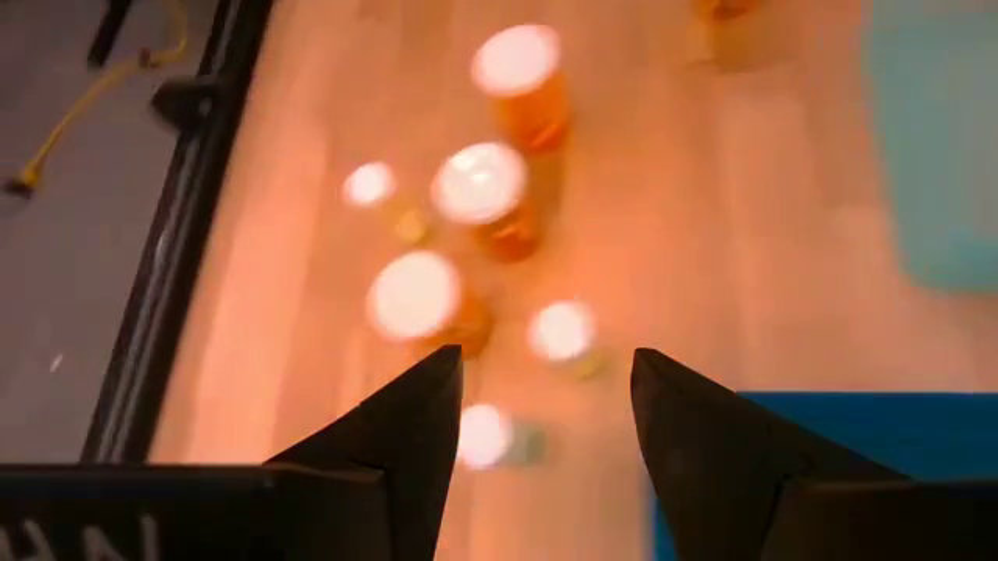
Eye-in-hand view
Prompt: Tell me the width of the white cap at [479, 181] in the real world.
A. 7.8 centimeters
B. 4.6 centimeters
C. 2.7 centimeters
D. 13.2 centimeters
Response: B

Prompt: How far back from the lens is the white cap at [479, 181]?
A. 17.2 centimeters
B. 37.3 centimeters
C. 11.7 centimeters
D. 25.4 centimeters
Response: D

